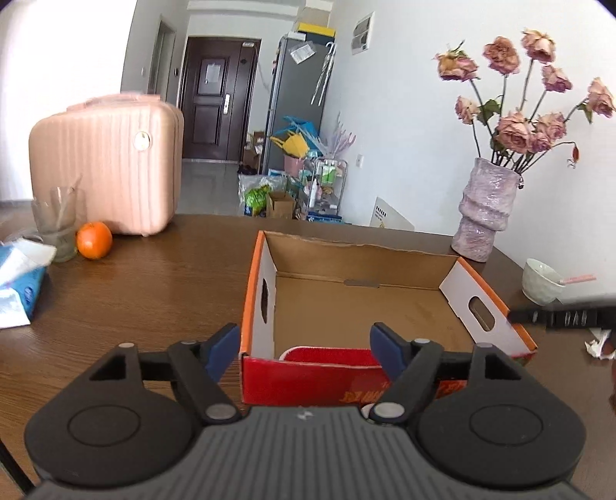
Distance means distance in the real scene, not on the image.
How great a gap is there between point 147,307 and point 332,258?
10.53 inches

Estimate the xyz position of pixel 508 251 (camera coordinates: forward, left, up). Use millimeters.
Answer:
(724, -617, 18)

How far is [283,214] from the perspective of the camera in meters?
2.331

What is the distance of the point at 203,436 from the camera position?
48 millimetres

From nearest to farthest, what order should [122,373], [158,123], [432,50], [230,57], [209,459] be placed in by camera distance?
[209,459] < [122,373] < [158,123] < [432,50] < [230,57]

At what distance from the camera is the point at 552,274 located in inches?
19.74

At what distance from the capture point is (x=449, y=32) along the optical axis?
2.869ft

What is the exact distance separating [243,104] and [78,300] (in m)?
4.579

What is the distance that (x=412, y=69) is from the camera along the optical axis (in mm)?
1214

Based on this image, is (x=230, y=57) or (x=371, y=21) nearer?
(x=371, y=21)

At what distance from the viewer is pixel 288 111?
2739 mm

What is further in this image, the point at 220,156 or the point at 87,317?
the point at 220,156

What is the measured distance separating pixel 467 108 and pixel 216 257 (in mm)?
622

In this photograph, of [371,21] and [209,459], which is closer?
[209,459]

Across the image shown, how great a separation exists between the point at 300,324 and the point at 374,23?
87.54 inches

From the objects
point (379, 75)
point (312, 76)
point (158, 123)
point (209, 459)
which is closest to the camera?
point (209, 459)

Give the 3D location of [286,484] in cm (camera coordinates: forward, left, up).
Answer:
(3.8, 0.4, -3.9)

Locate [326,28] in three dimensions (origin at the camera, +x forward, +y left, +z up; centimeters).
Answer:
(241.6, -21.5, 251.5)

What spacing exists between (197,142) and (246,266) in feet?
14.914

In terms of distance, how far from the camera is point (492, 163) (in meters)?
0.525

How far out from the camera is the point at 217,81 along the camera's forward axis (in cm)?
378.6

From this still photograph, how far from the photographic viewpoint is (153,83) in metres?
2.814

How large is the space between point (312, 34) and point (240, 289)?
3.159 m
